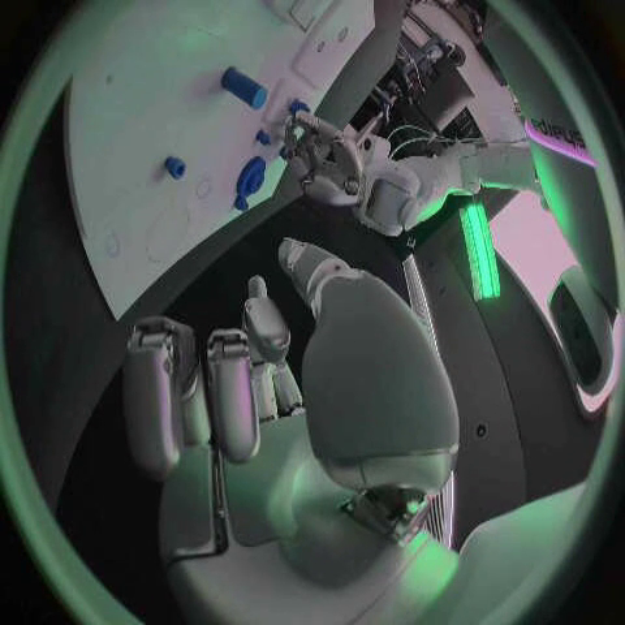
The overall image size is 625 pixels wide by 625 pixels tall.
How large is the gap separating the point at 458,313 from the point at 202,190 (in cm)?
196.4

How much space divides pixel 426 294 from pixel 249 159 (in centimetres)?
222.1

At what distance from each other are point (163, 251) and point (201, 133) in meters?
0.122

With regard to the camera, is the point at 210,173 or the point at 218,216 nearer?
the point at 210,173

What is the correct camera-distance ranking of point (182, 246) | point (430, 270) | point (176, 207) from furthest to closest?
1. point (430, 270)
2. point (182, 246)
3. point (176, 207)

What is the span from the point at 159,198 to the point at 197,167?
1.87 inches

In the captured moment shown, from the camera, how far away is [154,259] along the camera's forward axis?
15.9 centimetres

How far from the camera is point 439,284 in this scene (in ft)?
5.592

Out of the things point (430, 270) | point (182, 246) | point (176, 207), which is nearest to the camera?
point (176, 207)

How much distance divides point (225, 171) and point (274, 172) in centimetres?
17.2

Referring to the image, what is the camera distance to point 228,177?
204 millimetres

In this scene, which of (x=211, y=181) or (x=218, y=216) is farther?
(x=218, y=216)

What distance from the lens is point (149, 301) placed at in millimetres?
197

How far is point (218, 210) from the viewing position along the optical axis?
9.28 inches

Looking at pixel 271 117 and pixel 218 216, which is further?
pixel 218 216

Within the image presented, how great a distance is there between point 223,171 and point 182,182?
6.8 cm

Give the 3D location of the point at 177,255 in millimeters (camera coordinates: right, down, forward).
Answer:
(-183, -65, 205)

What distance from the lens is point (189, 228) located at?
0.195 m

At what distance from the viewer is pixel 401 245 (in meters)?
2.495

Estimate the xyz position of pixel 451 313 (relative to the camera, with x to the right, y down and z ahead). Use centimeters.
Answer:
(143.1, 0.1, 141.0)

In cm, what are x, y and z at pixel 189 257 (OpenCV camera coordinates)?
(-19.7, -7.5, 25.1)

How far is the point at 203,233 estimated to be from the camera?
0.239 metres

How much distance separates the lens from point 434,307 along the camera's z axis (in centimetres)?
164.3
